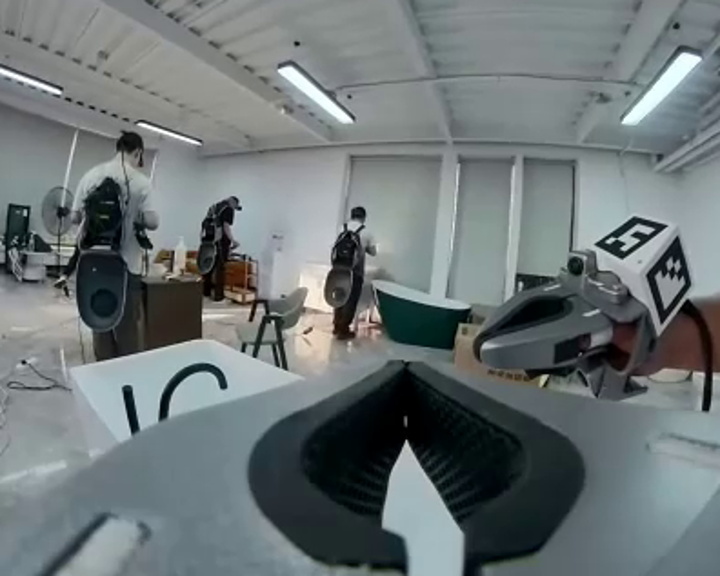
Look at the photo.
shallower of the surface at (564, 131) and the surface at (210, 17)	the surface at (210, 17)
shallower of the surface at (391, 189) and the surface at (231, 60)	the surface at (231, 60)
shallower of the surface at (160, 169) and the surface at (355, 253)	the surface at (355, 253)
the surface at (617, 204) z-depth	2.61m
